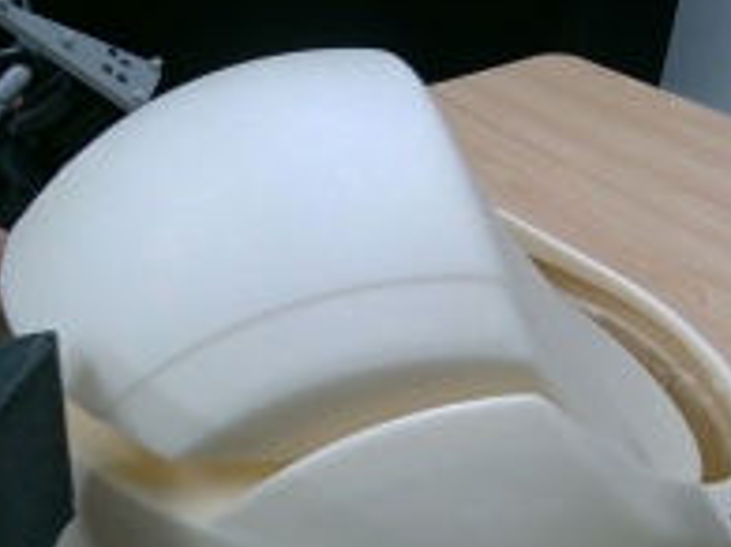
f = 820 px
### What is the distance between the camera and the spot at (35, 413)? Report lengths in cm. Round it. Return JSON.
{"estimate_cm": 8}

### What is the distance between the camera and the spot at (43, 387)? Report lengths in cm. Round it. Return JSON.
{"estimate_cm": 8}

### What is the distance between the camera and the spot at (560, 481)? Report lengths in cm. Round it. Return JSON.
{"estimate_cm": 10}

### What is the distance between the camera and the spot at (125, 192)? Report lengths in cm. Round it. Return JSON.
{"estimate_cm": 12}

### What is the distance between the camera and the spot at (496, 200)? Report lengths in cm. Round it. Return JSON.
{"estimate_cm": 49}

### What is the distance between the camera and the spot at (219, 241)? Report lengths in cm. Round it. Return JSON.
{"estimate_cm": 11}

